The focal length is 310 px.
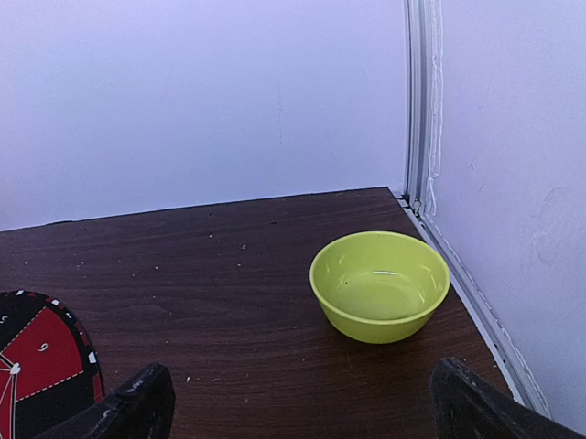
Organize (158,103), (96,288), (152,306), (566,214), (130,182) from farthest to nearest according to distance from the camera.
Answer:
(130,182), (158,103), (96,288), (152,306), (566,214)

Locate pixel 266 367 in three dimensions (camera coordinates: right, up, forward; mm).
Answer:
(-24, -119, 226)

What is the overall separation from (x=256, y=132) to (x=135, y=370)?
1.168ft

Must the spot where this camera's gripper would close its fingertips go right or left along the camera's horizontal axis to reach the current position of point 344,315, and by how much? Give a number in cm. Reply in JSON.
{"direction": "right", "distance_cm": 3.1}

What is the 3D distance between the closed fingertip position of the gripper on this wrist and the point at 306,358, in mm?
150

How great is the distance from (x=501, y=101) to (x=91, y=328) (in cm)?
47.5

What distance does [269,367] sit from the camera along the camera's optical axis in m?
0.23

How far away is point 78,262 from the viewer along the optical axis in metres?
0.37

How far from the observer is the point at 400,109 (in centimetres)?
43.9

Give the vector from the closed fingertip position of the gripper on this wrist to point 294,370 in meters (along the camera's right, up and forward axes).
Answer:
(-0.004, -0.064, 0.129)

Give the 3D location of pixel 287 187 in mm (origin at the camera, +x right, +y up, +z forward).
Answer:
(-16, 47, 492)

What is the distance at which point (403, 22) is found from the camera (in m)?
0.37

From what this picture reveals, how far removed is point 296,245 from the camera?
37.1 cm

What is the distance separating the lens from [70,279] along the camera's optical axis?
337 millimetres

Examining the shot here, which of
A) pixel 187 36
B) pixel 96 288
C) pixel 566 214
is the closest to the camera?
pixel 566 214

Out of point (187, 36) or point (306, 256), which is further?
point (187, 36)

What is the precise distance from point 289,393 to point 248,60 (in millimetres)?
408

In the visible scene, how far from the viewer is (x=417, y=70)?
1.283 ft

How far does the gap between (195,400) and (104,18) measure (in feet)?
1.70

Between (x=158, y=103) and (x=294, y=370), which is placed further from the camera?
(x=158, y=103)

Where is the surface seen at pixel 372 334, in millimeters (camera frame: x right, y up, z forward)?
(53, -84, 207)

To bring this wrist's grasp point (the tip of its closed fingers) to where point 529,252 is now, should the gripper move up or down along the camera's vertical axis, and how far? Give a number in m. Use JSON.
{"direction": "up", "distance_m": 0.021}

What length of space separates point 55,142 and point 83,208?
0.14 meters

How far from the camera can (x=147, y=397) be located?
76 mm

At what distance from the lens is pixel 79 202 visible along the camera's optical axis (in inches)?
19.22

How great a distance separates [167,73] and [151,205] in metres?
0.22

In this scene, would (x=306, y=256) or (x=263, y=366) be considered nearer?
(x=263, y=366)
